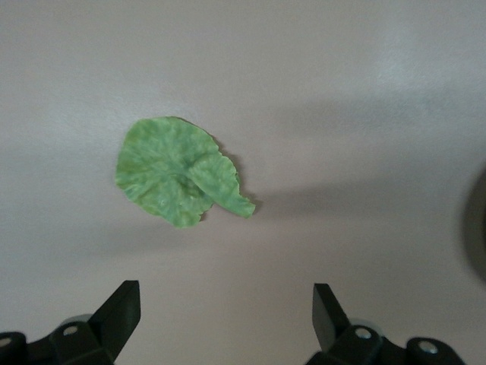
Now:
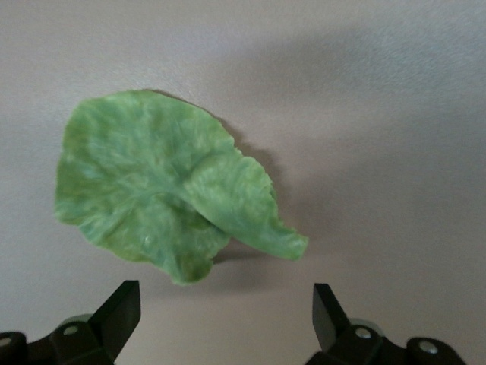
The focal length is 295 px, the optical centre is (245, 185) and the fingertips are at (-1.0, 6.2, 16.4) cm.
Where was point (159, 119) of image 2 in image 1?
[179, 133]
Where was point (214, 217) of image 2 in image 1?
[204, 188]
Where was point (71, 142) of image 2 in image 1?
[127, 141]
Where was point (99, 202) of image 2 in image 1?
[140, 176]
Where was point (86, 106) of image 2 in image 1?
[140, 122]
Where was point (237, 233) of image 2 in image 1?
[215, 198]
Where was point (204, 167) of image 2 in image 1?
[201, 160]
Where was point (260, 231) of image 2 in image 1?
[228, 198]
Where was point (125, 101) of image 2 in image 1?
[162, 122]
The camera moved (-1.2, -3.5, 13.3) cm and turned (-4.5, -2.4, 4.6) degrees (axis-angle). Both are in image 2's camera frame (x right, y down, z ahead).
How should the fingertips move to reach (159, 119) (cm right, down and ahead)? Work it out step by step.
Match in image 1: (179, 133)
Lens distortion: small
With the camera's turn undone = (179, 133) rotated by (4.5, 2.4, -4.6) degrees = (186, 114)
Parallax in x = 186 − 159 = 27 px
Pixels from centre = 186 − 245 = -59 px
Depth = (focal length × move right − pixels from centre × move ahead) ÷ parallax = (295 × (-1.2) − (-59) × 13.3) ÷ 27 = (-354 − (-784.7)) ÷ 27 = 430.7 ÷ 27 = 16.0 cm
Right of the camera = (x − centre x) × depth ÷ focal length = (159 − 245) × 16.0 ÷ 295 = -4.7 cm
Down from the camera = (y − centre y) × depth ÷ focal length = (119 − 185) × 16.0 ÷ 295 = -3.6 cm
From the fingertips = (right, down, depth) − fingertips = (-4.7, -3.6, 16.0) − (-1.0, 6.2, 16.4) = (-3.7, -9.8, -0.4) cm
Between the fingers? no
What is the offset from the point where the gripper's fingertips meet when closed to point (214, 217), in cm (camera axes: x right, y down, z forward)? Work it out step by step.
Match in image 1: (204, 188)
Lens distortion: small
With the camera's turn undone = (204, 188) rotated by (4.5, 2.4, -4.6) degrees = (216, 168)
Parallax in y = 168 − 217 = -49 px
Pixels from centre = 168 − 185 = -17 px
Depth = (focal length × move down − pixels from centre × move ahead) ÷ parallax = (295 × (-3.5) − (-17) × 13.3) ÷ (-49) = (-1032.5 − (-226.1)) ÷ (-49) = -806.4 ÷ (-49) = 16.5 cm
Right of the camera = (x − centre x) × depth ÷ focal length = (214 − 245) × 16.5 ÷ 295 = -1.7 cm
Down from the camera = (y − centre y) × depth ÷ focal length = (217 − 185) × 16.5 ÷ 295 = 1.8 cm
From the fingertips = (right, down, depth) − fingertips = (-1.7, 1.8, 16.5) − (-1.0, 6.2, 16.4) = (-0.7, -4.4, 0.1) cm
Between the fingers? no
